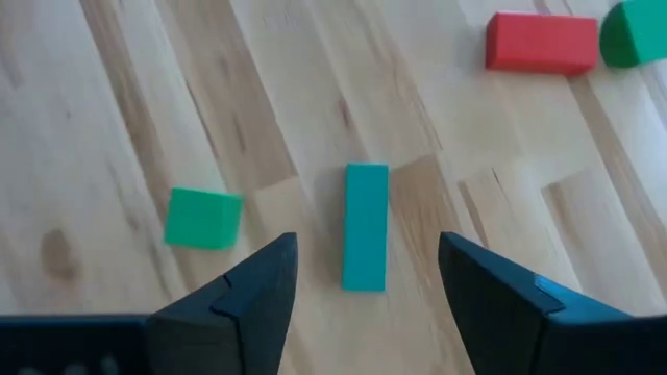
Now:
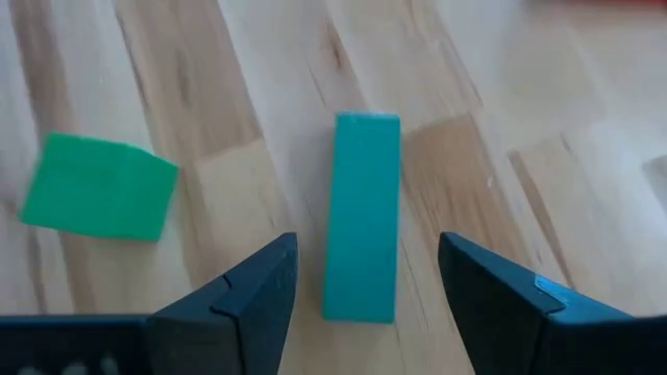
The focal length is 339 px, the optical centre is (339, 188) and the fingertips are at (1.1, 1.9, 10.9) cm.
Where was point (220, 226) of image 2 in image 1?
[272, 235]
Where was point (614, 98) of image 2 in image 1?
[527, 141]
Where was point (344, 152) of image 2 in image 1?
[353, 189]
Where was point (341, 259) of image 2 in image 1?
[353, 256]
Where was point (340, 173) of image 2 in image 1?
[351, 202]
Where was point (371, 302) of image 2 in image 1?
[371, 279]
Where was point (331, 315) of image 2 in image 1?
[347, 288]
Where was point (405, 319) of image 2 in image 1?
[392, 289]
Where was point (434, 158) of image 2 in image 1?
[410, 185]
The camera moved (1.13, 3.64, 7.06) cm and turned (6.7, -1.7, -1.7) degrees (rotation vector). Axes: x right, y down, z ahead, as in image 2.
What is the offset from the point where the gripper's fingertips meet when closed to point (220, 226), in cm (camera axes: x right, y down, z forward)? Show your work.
In image 1: (272, 235)
Lens distortion: small
Corrected for the turn = (272, 235) rotated by (-6.7, 1.7, 1.7) degrees = (279, 274)
Shift in x = 279 − 220 = 59 px
Pixels from centre = 279 − 339 = -60 px
Depth = (focal length × move right − pixels from centre × move ahead) / shift = (339 × 1.13 − (-60) × 7.06) / 59 = (383.07 − (-423.6)) / 59 = 806.67 / 59 = 13.7 cm
Right of the camera = (x − centre x) × depth / focal length = (220 − 339) × 13.7 / 339 = -4.8 cm
Down from the camera = (y − centre y) × depth / focal length = (226 − 188) × 13.7 / 339 = 1.5 cm
Offset = (right, down, depth) − fingertips = (-4.8, 1.5, 13.7) − (1.1, 1.9, 10.9) = (-5.9, -0.4, 2.8) cm
Is that point where the fingertips would close? no
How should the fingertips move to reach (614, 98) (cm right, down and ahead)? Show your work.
In image 1: (527, 141)
Lens distortion: small
Corrected for the turn = (527, 141) rotated by (-6.7, 1.7, 1.7) degrees = (539, 186)
Shift in y = 186 − 98 = 88 px
Pixels from centre = 186 − 188 = -2 px
Depth = (focal length × move down − pixels from centre × move ahead) / shift = (339 × 3.64 − (-2) × 7.06) / 88 = (1233.96 − (-14.12)) / 88 = 1248.08 / 88 = 14.2 cm
Right of the camera ≈ 11.7 cm
Down from the camera ≈ -3.8 cm
Offset = (right, down, depth) − fingertips = (11.7, -3.8, 14.2) − (1.1, 1.9, 10.9) = (10.6, -5.7, 3.3) cm
Is that point where the fingertips would close? no
